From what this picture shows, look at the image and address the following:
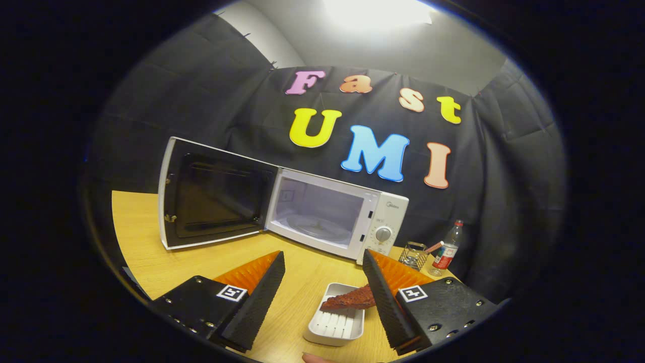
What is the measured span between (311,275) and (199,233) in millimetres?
288

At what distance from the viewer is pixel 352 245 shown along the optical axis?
0.390m

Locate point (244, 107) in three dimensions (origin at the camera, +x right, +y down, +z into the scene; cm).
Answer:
(-62.8, -70.0, 99.0)

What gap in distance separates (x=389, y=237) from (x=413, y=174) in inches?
22.04

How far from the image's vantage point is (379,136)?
0.845 metres

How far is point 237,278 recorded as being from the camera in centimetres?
8.0

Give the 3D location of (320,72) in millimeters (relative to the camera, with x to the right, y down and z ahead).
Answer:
(-54, -1047, 1003)

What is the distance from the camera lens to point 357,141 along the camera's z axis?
85.7 centimetres

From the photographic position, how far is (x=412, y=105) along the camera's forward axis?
84.6 centimetres

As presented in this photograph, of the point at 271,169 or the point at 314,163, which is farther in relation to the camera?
the point at 314,163

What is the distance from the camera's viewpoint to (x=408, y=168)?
796mm

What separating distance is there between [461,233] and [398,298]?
478mm

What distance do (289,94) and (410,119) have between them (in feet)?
2.802

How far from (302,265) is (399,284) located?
0.322 m

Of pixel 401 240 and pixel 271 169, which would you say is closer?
pixel 271 169

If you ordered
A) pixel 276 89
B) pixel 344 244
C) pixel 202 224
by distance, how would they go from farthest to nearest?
pixel 276 89 → pixel 344 244 → pixel 202 224

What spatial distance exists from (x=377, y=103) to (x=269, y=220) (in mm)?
968

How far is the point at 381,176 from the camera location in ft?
2.665

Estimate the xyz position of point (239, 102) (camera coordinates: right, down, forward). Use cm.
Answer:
(-65.0, -72.5, 93.9)

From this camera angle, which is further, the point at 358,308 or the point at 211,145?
the point at 211,145

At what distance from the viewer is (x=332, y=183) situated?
0.413 meters

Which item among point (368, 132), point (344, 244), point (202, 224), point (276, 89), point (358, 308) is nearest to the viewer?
point (358, 308)

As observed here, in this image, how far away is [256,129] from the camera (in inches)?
38.27
